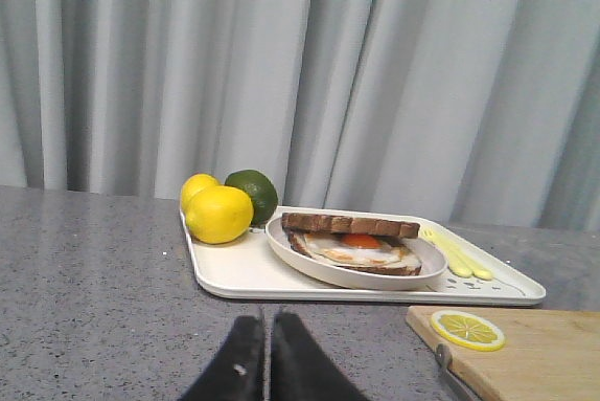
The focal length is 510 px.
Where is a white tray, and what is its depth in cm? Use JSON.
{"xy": [238, 269], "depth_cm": 51.6}
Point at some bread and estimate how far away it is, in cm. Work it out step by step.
Pixel: (308, 222)
Opposite edges: (281, 221), (419, 229)
Size in the image = √((419 - 281)² + (229 - 221)²) = 138 px
Actual size ≈ 15.2 cm
Distance = focal length × actual size / size in the image = 510 × 15.2 / 138 = 56.2 cm
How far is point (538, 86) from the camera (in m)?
0.810
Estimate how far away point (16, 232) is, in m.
0.529
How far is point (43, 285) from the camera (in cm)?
43.3
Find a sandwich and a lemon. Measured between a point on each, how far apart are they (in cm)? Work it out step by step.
Sandwich: at (356, 243), depth ≈ 55.1 cm
Lemon: at (220, 212), depth ≈ 54.7 cm
Offset in the image plane ≈ 15.1 cm
Depth offset = 55.1 - 54.7 = 0.4 cm
Distance = √(offset in the image plane² + depth offset²) = √(15.1² + 0.4²) = 15.1 cm
